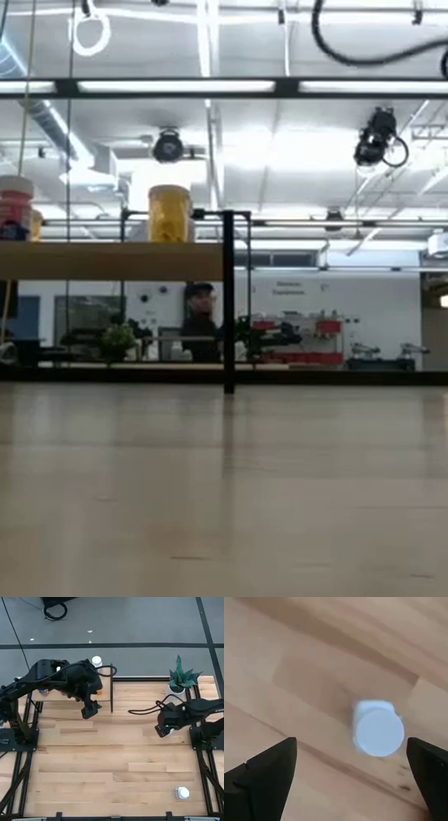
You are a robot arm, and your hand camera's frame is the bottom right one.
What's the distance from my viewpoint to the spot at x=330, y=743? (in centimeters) 24.9 centimeters
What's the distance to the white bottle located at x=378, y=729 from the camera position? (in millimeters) 163 millimeters
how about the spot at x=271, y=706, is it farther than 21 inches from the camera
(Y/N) N
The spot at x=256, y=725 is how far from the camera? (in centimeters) 24.9 centimeters
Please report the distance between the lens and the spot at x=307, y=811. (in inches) 10.1 inches
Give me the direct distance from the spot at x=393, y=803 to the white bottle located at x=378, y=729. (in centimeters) 14.3 centimeters
